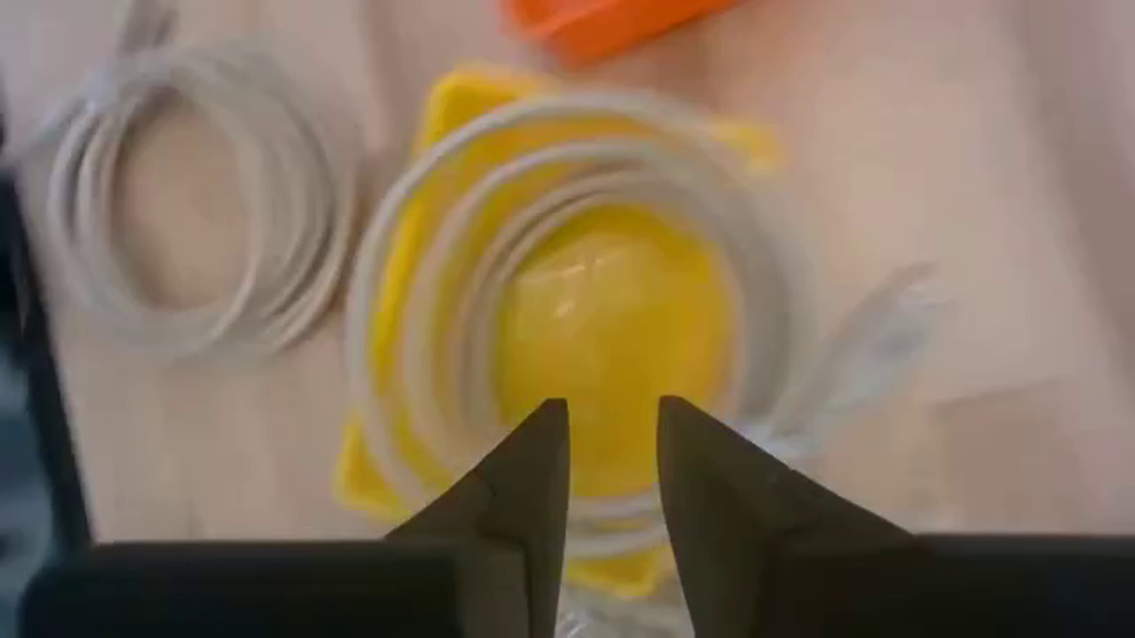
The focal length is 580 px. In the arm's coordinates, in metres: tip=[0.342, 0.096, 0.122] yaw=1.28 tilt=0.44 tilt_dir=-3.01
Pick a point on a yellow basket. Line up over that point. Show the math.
Yellow basket: at (612, 328)
Going straight down, the gripper lands at: (647, 381)
Error right in the image ≈ -0.013 m
Error up in the image ≈ 0.020 m
Image right, in the arm's axes = (cos(yaw), sin(yaw)) = (cos(1.28), sin(1.28)) = (0.287, 0.958)
Image up, in the arm's axes = (-sin(yaw), cos(yaw)) = (-0.958, 0.287)
Move = error right * image right + error up * image up = -0.013 * (0.287, 0.958) + 0.020 * (-0.958, 0.287) = (-0.023, -0.007) m
Goal = tip + move = (0.342, 0.096) + (-0.023, -0.007) = (0.319, 0.089) m
Length of the move = sqrt((-0.023)^2 + (-0.007)^2) = 0.024 m
Lined up before moving (within 0.02 m)? 0.024 >= 0.02, so no
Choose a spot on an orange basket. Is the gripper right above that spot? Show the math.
Orange basket: at (586, 27)
Going straight down, the gripper lands at: (647, 381)
Error right in the image ≈ -0.022 m
Error up in the image ≈ 0.135 m
Image right, in the arm's axes = (cos(yaw), sin(yaw)) = (cos(1.28), sin(1.28)) = (0.287, 0.958)
Image up, in the arm's axes = (-sin(yaw), cos(yaw)) = (-0.958, 0.287)
Move = error right * image right + error up * image up = -0.022 * (0.287, 0.958) + 0.135 * (-0.958, 0.287) = (-0.136, 0.018) m
Goal = tip + move = (0.342, 0.096) + (-0.136, 0.018) = (0.206, 0.114) m
Length of the move = sqrt((-0.136)^2 + 0.018^2) = 0.137 m
Lined up (within 0.02 m)? 0.137 >= 0.02, so no
